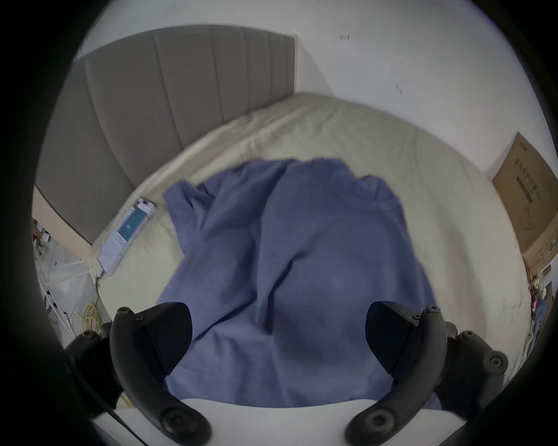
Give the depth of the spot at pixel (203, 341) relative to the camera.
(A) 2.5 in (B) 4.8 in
B
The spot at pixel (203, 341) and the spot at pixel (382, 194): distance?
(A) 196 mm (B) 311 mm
B
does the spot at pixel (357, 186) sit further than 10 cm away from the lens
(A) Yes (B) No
A
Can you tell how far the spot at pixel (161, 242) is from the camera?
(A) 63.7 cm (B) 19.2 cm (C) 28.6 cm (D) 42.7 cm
B
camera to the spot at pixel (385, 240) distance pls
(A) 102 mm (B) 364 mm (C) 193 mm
C
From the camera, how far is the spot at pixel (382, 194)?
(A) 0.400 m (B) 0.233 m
B
